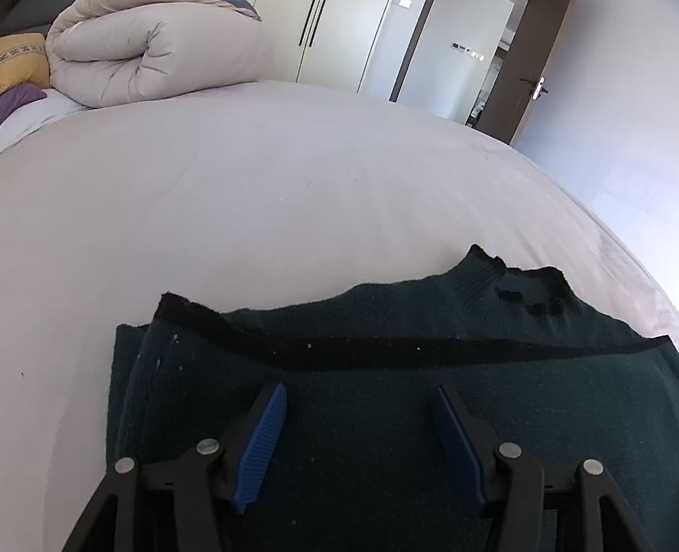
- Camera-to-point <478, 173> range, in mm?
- Estimated at 456 millimetres.
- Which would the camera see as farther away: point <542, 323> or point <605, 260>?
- That would be point <605, 260>.
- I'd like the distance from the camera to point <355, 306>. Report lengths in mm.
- 139 millimetres or so.
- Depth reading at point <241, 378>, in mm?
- Looks like 106 millimetres.
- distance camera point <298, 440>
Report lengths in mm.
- Approximately 94 millimetres.
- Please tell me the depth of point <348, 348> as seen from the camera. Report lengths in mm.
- Point <348, 348> sits about 123 millimetres away.
